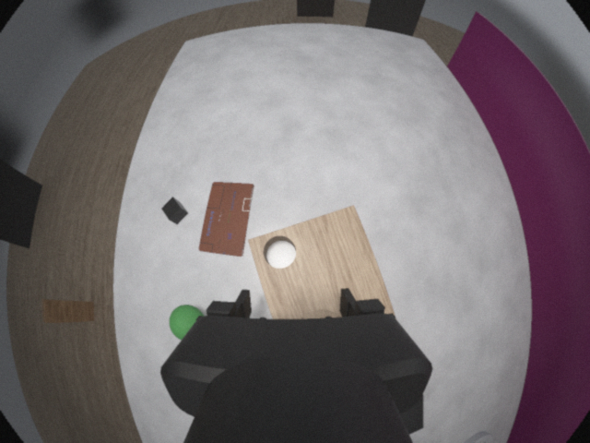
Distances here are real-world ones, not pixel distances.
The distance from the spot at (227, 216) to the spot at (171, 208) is 68 millimetres.
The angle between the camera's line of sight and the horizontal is 74 degrees.
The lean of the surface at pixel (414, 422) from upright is 90 degrees.
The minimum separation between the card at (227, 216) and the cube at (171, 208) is 23 millimetres.
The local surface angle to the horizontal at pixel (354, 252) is 0 degrees.
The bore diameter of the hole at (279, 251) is 31 millimetres.
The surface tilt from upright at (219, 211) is 90 degrees.
